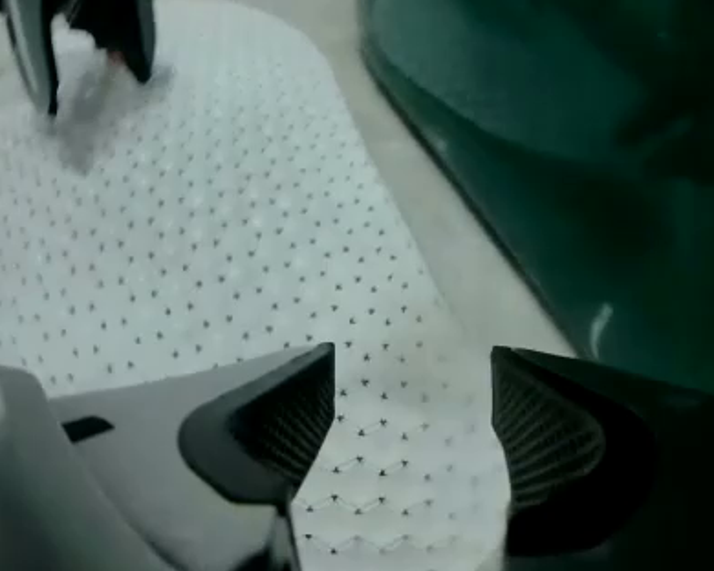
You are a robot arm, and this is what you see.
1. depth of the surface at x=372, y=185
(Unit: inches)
Approximately 9 inches
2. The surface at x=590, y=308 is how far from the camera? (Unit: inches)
Approximately 7 inches
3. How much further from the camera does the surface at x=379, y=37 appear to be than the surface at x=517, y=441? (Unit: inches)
Approximately 4 inches
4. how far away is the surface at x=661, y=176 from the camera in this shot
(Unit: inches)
Approximately 3 inches
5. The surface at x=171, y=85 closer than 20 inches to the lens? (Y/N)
Y
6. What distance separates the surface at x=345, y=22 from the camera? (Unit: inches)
Approximately 12 inches
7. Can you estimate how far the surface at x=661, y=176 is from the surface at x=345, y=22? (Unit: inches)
Approximately 17 inches
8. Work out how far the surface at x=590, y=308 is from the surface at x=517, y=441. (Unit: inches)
Approximately 6 inches
